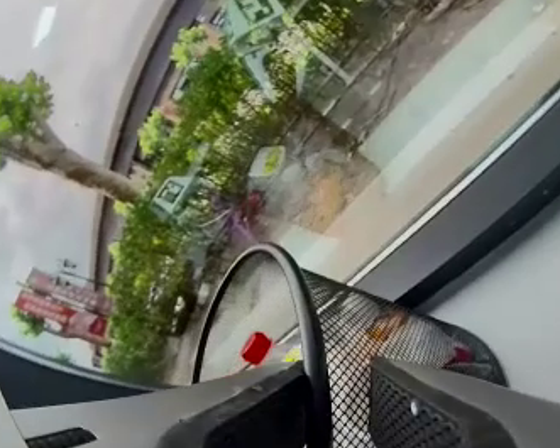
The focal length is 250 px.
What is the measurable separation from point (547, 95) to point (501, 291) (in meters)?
0.25

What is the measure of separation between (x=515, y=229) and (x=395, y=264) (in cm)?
16.2

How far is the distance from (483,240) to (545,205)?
0.301 ft

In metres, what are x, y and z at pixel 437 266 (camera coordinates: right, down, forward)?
(0.184, 0.050, 0.261)

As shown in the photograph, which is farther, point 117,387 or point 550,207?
point 117,387

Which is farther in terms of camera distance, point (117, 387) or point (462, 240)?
point (117, 387)

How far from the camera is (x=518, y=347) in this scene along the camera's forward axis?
7.11 inches

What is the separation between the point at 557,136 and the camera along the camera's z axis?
0.17m

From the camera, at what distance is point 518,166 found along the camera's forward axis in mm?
206

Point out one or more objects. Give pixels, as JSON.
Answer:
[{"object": "black wire-mesh bin", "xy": [415, 323]}]

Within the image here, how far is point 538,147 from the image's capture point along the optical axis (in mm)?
187

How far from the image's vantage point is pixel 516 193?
20.1 centimetres

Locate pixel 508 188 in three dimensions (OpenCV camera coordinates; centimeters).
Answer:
(24.8, -4.4, 21.1)

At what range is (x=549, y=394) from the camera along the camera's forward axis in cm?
13.2

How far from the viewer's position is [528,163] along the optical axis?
19.5 cm

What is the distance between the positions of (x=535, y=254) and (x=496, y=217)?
0.07m

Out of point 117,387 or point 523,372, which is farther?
point 117,387

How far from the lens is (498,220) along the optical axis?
21.5 cm
